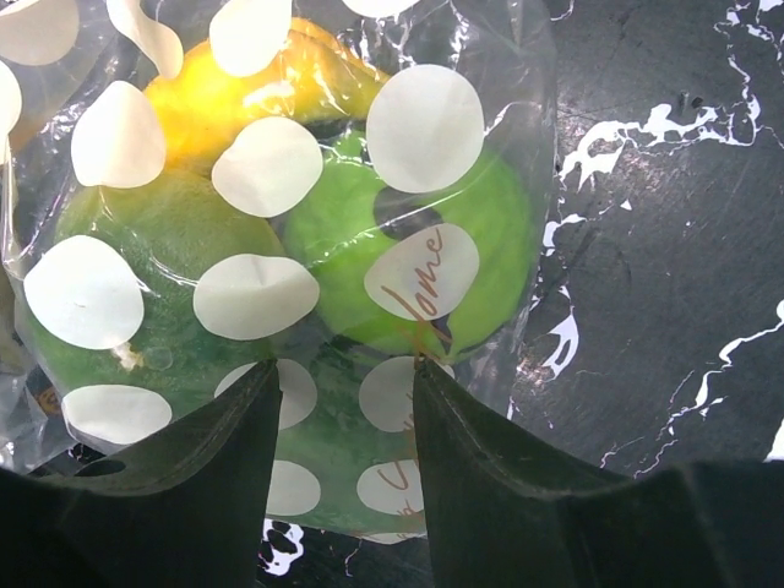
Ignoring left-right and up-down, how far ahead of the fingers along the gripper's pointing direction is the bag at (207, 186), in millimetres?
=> roughly 18 mm
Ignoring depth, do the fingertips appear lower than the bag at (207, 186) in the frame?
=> yes
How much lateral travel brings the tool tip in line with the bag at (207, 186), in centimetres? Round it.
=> 3 cm left
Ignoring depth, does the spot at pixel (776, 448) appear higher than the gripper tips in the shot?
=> no
